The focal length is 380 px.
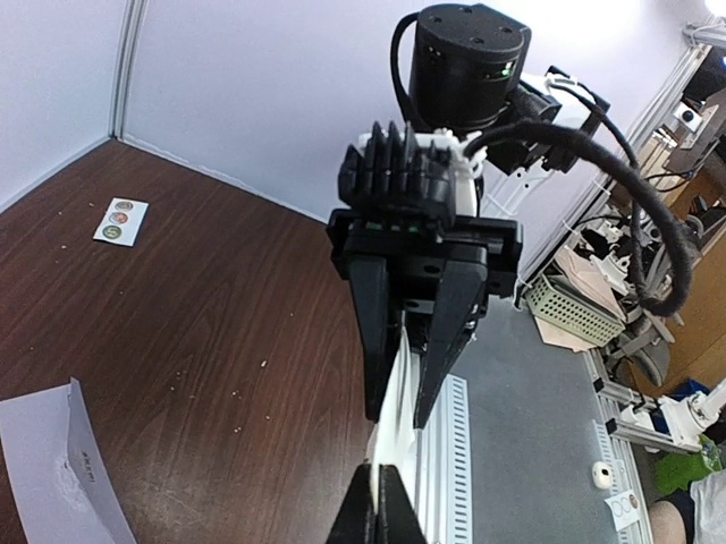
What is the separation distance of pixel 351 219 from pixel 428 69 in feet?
0.29

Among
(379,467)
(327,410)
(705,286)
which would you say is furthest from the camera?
(705,286)

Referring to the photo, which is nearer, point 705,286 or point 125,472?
point 125,472

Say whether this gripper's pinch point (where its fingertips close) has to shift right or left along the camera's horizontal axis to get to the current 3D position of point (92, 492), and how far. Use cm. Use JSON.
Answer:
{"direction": "left", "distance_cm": 26.4}

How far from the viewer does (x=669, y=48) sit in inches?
18.89

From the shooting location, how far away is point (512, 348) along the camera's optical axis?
0.72 m

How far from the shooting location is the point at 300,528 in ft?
1.13

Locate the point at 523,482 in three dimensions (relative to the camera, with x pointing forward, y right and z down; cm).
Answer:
(49.7, 22.9, 30.1)

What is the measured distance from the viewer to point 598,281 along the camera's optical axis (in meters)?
0.86

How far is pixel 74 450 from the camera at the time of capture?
0.860 feet

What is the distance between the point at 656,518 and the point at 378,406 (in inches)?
37.15

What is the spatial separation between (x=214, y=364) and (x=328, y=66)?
53.7 centimetres

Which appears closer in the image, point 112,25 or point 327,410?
point 327,410

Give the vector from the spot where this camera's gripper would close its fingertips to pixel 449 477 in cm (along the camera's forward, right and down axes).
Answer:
(36.5, 10.2, 20.6)

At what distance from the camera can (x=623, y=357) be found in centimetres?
181.0

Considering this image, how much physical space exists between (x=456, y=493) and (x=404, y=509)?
0.45 m

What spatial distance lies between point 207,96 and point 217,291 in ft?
1.41

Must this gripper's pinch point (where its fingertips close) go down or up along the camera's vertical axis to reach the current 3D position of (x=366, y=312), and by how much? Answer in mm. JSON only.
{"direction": "up", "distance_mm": 40}

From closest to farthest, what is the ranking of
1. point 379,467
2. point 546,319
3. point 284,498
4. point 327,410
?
point 379,467 → point 284,498 → point 327,410 → point 546,319

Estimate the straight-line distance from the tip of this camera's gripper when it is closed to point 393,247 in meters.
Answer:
0.12

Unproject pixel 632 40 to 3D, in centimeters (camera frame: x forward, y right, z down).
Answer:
(49.3, 47.9, -45.0)

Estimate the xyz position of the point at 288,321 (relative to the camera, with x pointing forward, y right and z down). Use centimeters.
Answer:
(54.4, -12.2, 5.4)

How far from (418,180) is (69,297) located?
50.7cm

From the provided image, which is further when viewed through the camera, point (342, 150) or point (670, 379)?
point (670, 379)

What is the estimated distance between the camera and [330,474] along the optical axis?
40.4 cm

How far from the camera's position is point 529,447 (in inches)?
21.75

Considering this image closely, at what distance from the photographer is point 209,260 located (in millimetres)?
557
